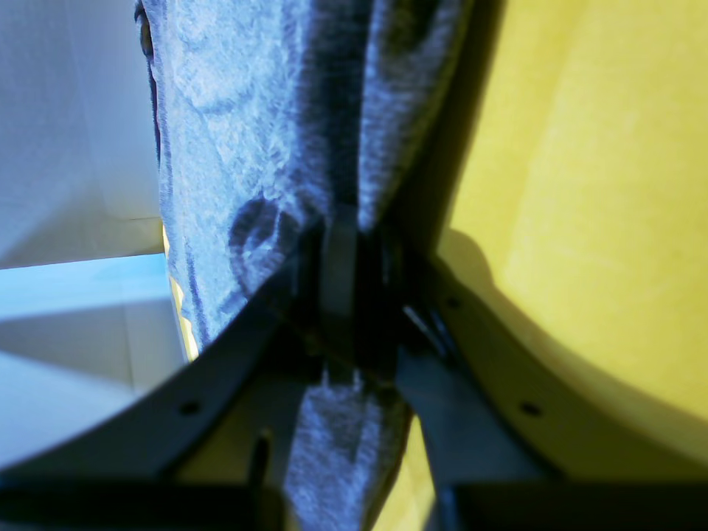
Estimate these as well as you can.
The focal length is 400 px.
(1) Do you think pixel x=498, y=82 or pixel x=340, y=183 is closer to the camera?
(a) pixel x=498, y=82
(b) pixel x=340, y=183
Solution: (a)
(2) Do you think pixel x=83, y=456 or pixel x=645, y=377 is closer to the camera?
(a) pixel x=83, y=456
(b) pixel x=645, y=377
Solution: (a)
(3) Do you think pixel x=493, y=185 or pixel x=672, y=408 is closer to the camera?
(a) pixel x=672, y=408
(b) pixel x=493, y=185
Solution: (a)
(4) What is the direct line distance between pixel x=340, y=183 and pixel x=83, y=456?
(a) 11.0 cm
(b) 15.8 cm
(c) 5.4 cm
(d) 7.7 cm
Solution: (d)
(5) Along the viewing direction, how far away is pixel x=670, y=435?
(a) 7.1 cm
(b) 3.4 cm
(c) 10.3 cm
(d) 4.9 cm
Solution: (a)
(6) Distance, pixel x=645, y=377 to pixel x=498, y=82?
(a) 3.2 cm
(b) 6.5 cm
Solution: (b)
